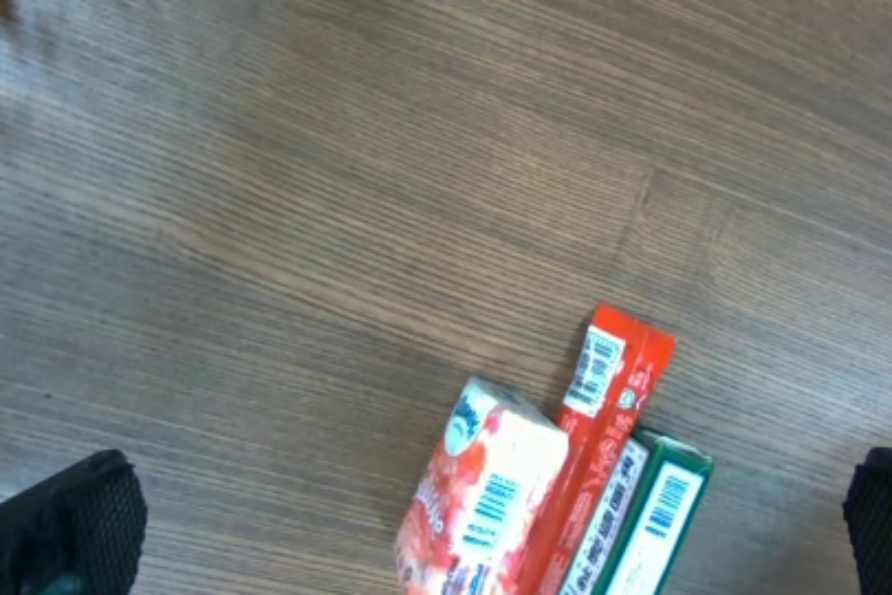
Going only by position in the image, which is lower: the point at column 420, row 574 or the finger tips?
the point at column 420, row 574
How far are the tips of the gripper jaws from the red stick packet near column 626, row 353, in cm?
19.3 centimetres
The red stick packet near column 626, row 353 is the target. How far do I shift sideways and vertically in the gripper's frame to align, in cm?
right by 5.0 centimetres / down by 9.3 centimetres
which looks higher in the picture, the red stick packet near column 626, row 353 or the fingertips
the red stick packet near column 626, row 353
